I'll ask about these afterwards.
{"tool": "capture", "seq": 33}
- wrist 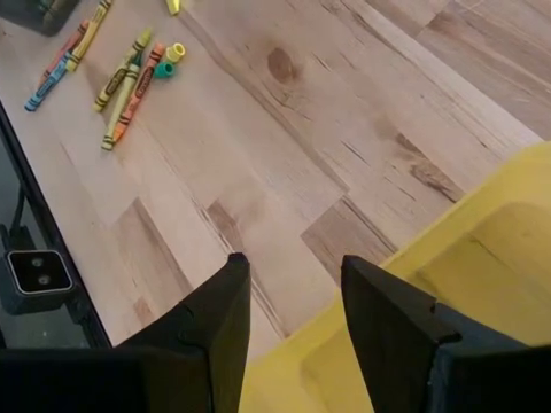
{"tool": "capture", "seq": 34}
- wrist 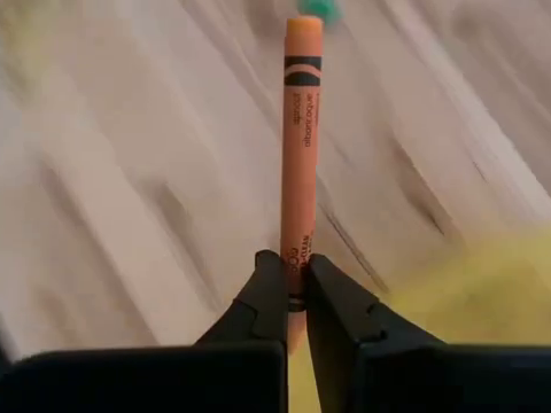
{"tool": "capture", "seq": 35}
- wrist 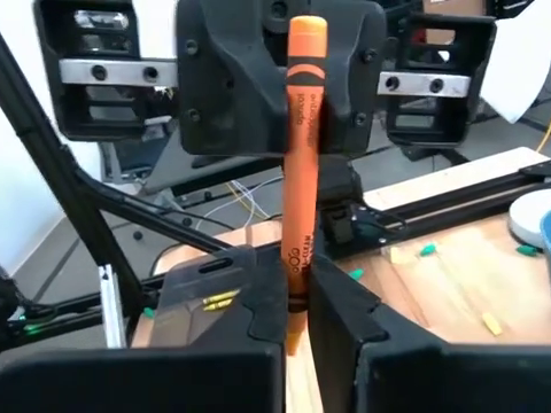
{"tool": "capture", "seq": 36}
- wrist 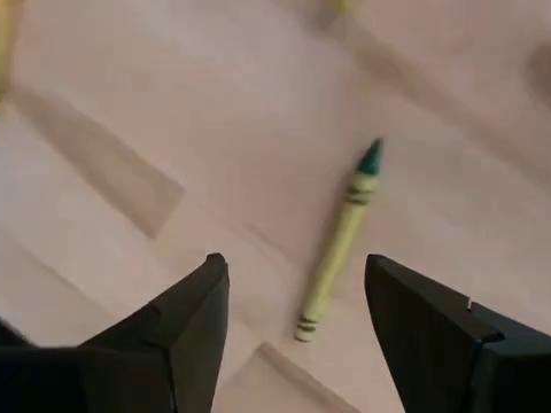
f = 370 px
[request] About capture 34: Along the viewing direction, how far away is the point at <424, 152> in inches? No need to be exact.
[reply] 7 inches.
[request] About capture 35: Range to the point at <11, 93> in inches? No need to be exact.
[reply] 18 inches.
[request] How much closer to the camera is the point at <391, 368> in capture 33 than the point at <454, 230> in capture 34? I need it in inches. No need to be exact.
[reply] 4 inches.
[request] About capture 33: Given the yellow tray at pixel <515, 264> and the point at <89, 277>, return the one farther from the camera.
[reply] The point at <89, 277>.
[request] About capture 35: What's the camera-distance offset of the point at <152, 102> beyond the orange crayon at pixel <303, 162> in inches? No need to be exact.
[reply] 3 inches.
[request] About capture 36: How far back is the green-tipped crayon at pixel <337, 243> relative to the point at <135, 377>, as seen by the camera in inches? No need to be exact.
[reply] 5 inches.
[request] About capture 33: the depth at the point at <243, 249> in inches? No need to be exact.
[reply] 10 inches.
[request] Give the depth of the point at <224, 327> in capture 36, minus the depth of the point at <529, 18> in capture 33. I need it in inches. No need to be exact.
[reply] -4 inches.
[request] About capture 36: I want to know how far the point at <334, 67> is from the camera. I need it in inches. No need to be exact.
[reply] 6 inches.
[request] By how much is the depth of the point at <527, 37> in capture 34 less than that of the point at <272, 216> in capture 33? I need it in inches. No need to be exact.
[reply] 3 inches.
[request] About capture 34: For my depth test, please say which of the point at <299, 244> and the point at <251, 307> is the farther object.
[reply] The point at <299, 244>.
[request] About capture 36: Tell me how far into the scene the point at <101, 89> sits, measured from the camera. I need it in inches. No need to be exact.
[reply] 6 inches.
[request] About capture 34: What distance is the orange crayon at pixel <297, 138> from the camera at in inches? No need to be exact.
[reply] 4 inches.
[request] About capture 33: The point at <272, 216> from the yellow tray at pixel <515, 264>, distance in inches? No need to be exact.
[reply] 6 inches.
